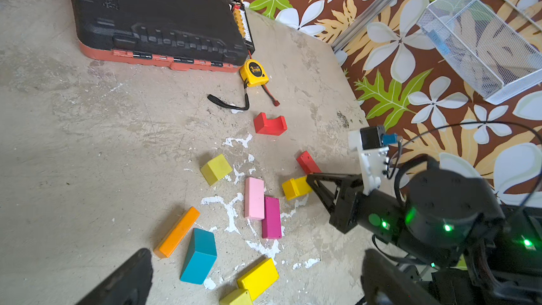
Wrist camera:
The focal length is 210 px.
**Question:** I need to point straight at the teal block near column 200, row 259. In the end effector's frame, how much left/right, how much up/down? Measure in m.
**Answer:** Aligning the claw with the teal block near column 200, row 259 in the tool frame takes 0.066 m to the left and 0.145 m down.

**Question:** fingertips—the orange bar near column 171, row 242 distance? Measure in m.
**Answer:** Close to 0.185 m.

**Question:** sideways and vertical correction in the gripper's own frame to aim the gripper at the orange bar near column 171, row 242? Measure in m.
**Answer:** Aligning the claw with the orange bar near column 171, row 242 in the gripper's own frame takes 0.096 m to the left and 0.115 m down.

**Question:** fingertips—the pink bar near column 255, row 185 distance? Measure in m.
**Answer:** Close to 0.262 m.

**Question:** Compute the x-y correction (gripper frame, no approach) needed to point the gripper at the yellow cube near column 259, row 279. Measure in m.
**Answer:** Move the gripper 0.005 m to the right and 0.203 m down.

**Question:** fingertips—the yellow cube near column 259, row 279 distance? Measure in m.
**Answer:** Close to 0.237 m.

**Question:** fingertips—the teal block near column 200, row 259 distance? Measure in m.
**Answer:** Close to 0.193 m.

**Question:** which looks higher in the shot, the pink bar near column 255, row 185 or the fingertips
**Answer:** The pink bar near column 255, row 185 is higher in the shot.

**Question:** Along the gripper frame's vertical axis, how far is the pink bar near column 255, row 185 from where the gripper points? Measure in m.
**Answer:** The up/down move of the end effector in its own frame that lines it up with the pink bar near column 255, row 185 is 0.133 m down.

